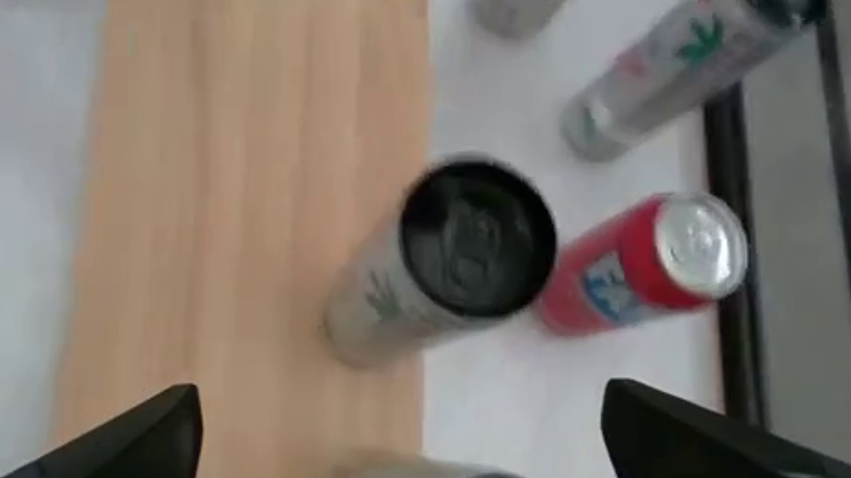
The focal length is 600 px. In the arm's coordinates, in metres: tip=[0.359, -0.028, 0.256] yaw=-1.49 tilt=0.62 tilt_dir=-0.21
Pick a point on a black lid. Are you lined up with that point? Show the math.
Black lid: at (479, 238)
Spot straight below the gripper: (288, 444)
Error right in the image ≈ 0.044 m
Error up in the image ≈ 0.062 m
Image right, in the arm's axes = (cos(yaw), sin(yaw)) = (cos(-1.49), sin(-1.49)) = (0.081, -0.997)
Image up, in the arm's axes = (-sin(yaw), cos(yaw)) = (0.997, 0.081)
Move = error right × image right + error up × image up = 0.044 × (0.081, -0.997) + 0.062 × (0.997, 0.081) = (0.065, -0.039) m
Goal = tip + move = (0.359, -0.028) + (0.065, -0.039) = (0.424, -0.067) m
Distance to move = √(0.065² + (-0.039)²) = 0.076 m
Lined up (within 0.02 m)? 0.076 ≥ 0.02, so no
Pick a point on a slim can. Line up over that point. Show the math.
Slim can: at (658, 263)
Spot straight below the gripper: (288, 444)
Error right in the image ≈ 0.178 m
Error up in the image ≈ 0.089 m
Image right, in the arm's axes = (cos(yaw), sin(yaw)) = (cos(-1.49), sin(-1.49)) = (0.081, -0.997)
Image up, in the arm's axes = (-sin(yaw), cos(yaw)) = (0.997, 0.081)
Move = error right × image right + error up × image up = 0.178 × (0.081, -0.997) + 0.089 × (0.997, 0.081) = (0.103, -0.170) m
Goal = tip + move = (0.359, -0.028) + (0.103, -0.170) = (0.462, -0.198) m
Distance to move = √(0.103² + (-0.170)²) = 0.199 m
Lined up already (within 0.02 m)? 0.199 ≥ 0.02, so no
